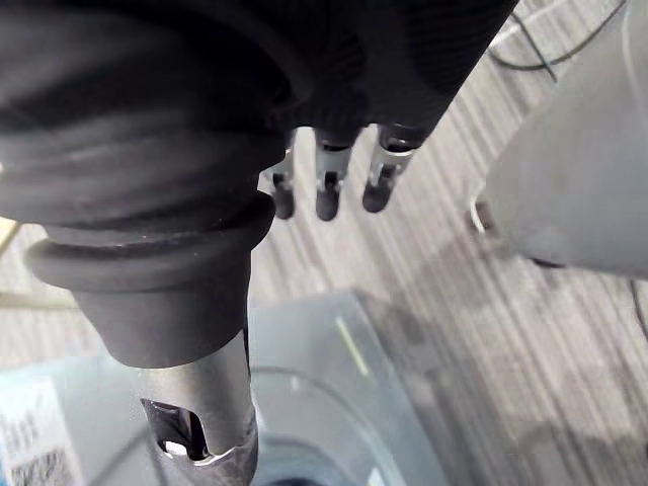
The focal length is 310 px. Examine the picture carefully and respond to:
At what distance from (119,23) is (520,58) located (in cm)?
69.2

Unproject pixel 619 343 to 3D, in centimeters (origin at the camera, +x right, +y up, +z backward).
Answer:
(47.3, -13.8, -46.7)

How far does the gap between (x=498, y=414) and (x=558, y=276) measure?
26.3 cm

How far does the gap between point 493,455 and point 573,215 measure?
0.50m

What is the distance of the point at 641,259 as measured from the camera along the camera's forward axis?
0.693 ft

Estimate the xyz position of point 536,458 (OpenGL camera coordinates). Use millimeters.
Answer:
(379, -349, -517)

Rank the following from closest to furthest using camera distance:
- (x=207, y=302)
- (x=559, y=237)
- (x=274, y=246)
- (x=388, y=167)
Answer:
(x=207, y=302) < (x=388, y=167) < (x=559, y=237) < (x=274, y=246)

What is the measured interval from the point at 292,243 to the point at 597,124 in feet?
1.96

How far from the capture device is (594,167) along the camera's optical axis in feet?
0.71

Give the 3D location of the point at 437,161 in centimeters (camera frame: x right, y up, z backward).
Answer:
(23.5, 17.9, -58.5)

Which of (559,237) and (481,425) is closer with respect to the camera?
(559,237)

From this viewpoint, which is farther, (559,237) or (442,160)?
(442,160)

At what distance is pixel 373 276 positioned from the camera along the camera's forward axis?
649 mm

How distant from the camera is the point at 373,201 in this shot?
0.19 metres

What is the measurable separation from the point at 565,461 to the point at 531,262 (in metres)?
0.34

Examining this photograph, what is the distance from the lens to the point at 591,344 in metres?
0.48

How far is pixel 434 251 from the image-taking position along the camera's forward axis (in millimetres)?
591

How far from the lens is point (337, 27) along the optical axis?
52 mm

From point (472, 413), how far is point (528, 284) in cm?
25.8

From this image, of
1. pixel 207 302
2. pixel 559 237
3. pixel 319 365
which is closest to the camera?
pixel 207 302

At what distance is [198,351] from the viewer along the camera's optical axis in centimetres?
6.5

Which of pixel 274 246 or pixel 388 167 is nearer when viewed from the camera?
pixel 388 167

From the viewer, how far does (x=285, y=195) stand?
163 mm
